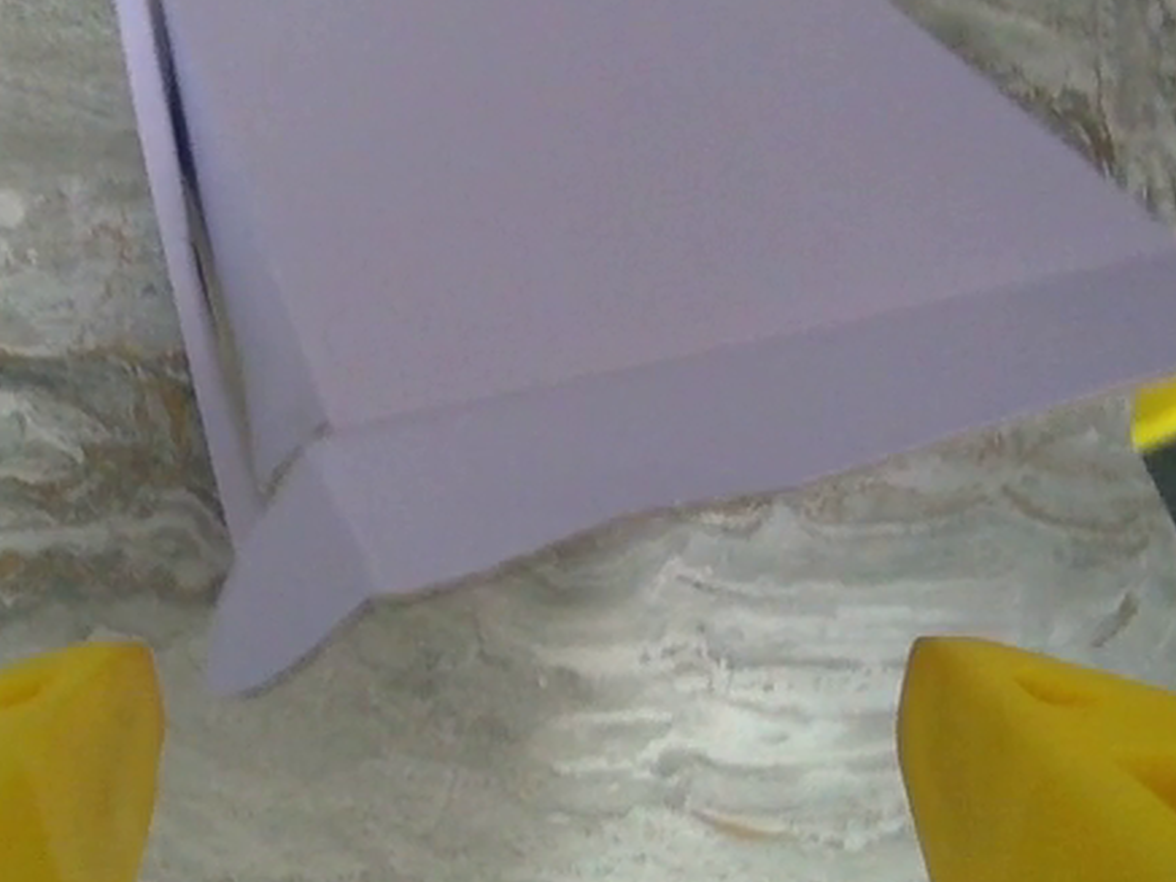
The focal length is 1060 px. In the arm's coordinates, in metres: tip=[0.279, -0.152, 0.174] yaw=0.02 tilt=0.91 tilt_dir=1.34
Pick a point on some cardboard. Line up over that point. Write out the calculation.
Cardboard: pixel (567, 241)
Going straight down, the gripper lands at: (308, 746)
Gap right in the picture ≈ 0.030 m
Gap up in the picture ≈ 0.085 m
Picture right, in the arm's axes = (cos(yaw), sin(yaw)) = (cos(0.02), sin(0.02)) = (1.000, 0.020)
Picture up, in the arm's axes = (-sin(yaw), cos(yaw)) = (-0.020, 1.000)
Move = gap right * picture right + gap up * picture up = 0.030 * (1.000, 0.020) + 0.085 * (-0.020, 1.000) = (0.028, 0.086) m
Goal = tip + move = (0.279, -0.152) + (0.028, 0.086) = (0.307, -0.066) m
Length of the move = sqrt(0.028^2 + 0.086^2) = 0.090 m
Already lined up (within 0.02 m)? 0.090 >= 0.02, so no
